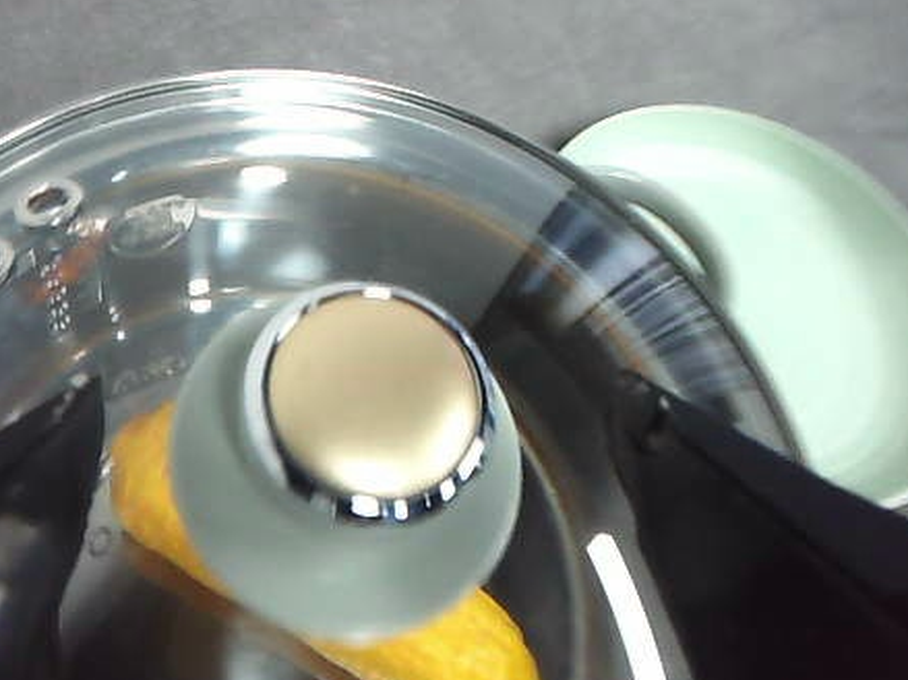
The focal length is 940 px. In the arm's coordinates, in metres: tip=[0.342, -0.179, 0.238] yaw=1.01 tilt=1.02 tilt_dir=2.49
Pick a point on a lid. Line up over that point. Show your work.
Lid: at (106, 244)
Where the gripper would land: (328, 496)
Gap right in the image ≈ -0.056 m
Gap up in the image ≈ 0.093 m
Image right, in the arm's axes = (cos(yaw), sin(yaw)) = (cos(1.01), sin(1.01)) = (0.532, 0.847)
Image up, in the arm's axes = (-sin(yaw), cos(yaw)) = (-0.847, 0.532)
Move = gap right * image right + gap up * image up = -0.056 * (0.532, 0.847) + 0.093 * (-0.847, 0.532) = (-0.109, 0.002) m
Goal = tip + move = (0.342, -0.179) + (-0.109, 0.002) = (0.233, -0.177) m
Distance to move = sqrt((-0.109)^2 + 0.002^2) = 0.109 m
Lined up already (within 0.02 m)? 0.109 >= 0.02, so no
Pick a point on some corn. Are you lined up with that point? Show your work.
Corn: at (464, 660)
Where the gripper would land: (328, 496)
Gap right in the image ≈ 0.049 m
Gap up in the image ≈ -0.001 m
Image right, in the arm's axes = (cos(yaw), sin(yaw)) = (cos(1.01), sin(1.01)) = (0.532, 0.847)
Image up, in the arm's axes = (-sin(yaw), cos(yaw)) = (-0.847, 0.532)
Move = gap right * image right + gap up * image up = 0.049 * (0.532, 0.847) + (-0.001) * (-0.847, 0.532) = (0.027, 0.041) m
Goal = tip + move = (0.342, -0.179) + (0.027, 0.041) = (0.369, -0.138) m
Distance to move = sqrt(0.027^2 + 0.041^2) = 0.049 m
Lined up (within 0.02 m)? 0.049 >= 0.02, so no
